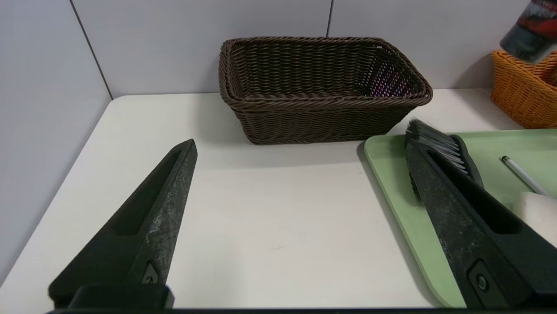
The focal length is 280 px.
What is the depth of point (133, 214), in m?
0.08
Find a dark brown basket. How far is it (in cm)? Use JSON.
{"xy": [314, 90], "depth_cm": 54.0}
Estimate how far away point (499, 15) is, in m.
0.50
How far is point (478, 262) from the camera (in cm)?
7.5
